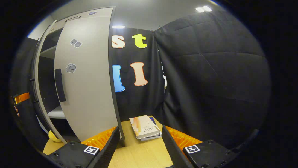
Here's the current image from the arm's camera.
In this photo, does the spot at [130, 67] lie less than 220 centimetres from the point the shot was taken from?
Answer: Yes
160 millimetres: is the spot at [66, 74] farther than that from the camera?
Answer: Yes
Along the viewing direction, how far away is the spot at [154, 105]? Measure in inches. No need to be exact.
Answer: 42
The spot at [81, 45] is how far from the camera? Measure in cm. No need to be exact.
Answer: 26
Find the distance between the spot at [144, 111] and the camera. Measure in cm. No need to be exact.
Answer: 102
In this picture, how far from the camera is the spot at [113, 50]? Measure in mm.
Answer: 825
